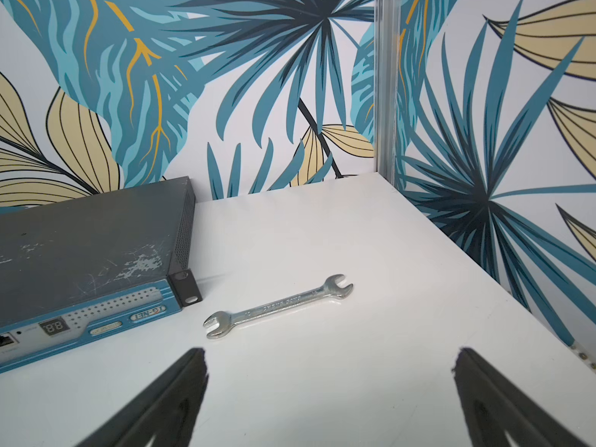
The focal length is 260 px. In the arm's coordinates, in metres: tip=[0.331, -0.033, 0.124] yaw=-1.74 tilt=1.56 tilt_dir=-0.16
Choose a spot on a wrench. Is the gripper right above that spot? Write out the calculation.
Wrench: pixel (226, 320)
Spot straight below the gripper: below the picture
Offset right in the picture ≈ -0.112 m
Offset up in the picture ≈ 0.118 m
Picture right, in the arm's axes = (cos(yaw), sin(yaw)) = (cos(-1.74), sin(-1.74)) = (-0.168, -0.986)
Picture up, in the arm's axes = (-sin(yaw), cos(yaw)) = (0.986, -0.168)
Move = offset right × picture right + offset up × picture up = -0.112 × (-0.168, -0.986) + 0.118 × (0.986, -0.168) = (0.135, 0.091) m
New position = tip + move = (0.331, -0.033) + (0.135, 0.091) = (0.466, 0.058) m
Distance to move = √(0.135² + 0.091²) = 0.163 m
Lined up (within 0.02 m)? 0.163 ≥ 0.02, so no
